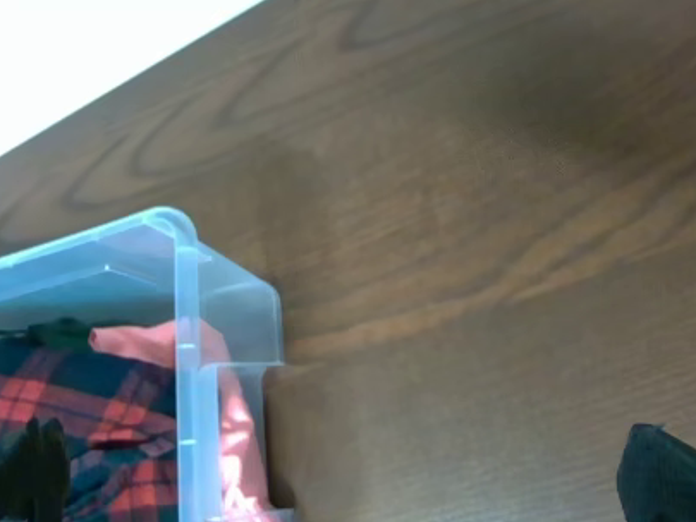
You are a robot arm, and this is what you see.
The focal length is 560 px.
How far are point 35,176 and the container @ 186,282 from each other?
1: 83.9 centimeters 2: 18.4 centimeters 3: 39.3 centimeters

3

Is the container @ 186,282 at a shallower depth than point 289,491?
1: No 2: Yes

2

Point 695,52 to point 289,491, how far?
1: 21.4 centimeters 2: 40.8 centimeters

2

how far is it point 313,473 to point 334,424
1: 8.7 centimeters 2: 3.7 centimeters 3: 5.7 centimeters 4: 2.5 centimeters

2

